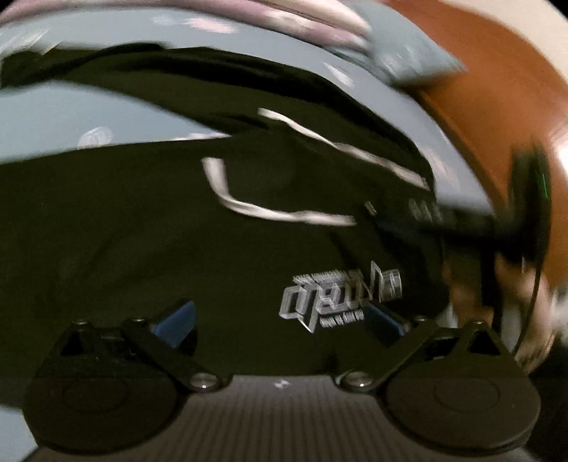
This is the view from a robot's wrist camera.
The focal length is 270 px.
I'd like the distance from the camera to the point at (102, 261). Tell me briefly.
Somewhere near 5.8 inches.
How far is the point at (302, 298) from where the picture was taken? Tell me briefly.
7.7 inches, roughly.
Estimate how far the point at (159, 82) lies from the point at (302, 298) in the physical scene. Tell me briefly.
Estimated: 12.6 inches.
